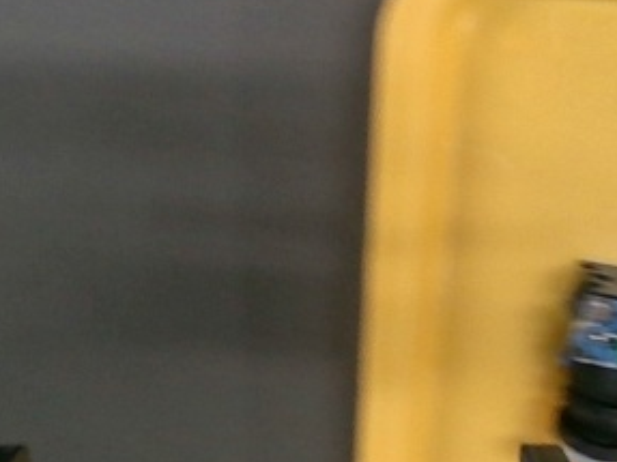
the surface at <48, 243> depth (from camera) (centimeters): 33
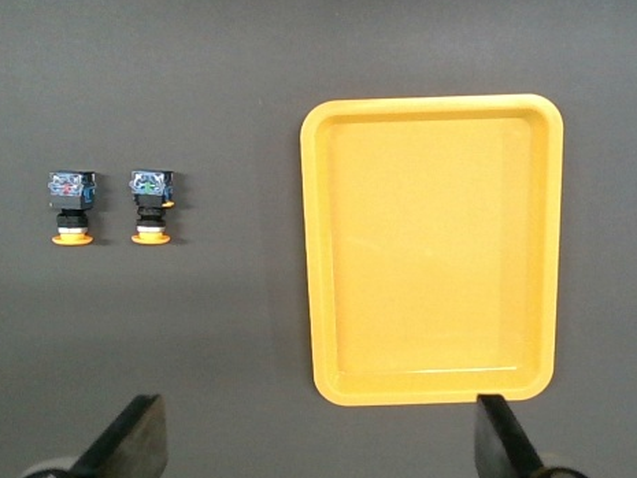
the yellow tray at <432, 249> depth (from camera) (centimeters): 58
